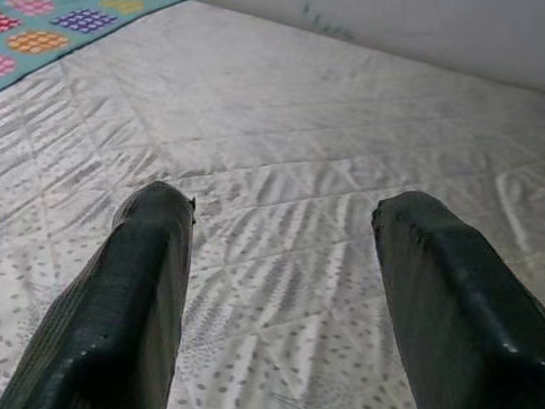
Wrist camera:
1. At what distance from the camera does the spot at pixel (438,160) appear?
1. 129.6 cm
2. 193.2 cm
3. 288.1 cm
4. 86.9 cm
4. 86.9 cm
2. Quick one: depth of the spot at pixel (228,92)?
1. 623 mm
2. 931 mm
2. 931 mm
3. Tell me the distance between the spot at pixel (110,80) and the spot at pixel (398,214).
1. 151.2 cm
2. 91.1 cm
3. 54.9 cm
2. 91.1 cm
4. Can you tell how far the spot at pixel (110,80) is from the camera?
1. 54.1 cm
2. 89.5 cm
2. 89.5 cm
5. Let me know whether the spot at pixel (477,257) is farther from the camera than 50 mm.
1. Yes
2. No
1. Yes
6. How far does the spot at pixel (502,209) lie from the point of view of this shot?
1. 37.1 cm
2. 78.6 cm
2. 78.6 cm
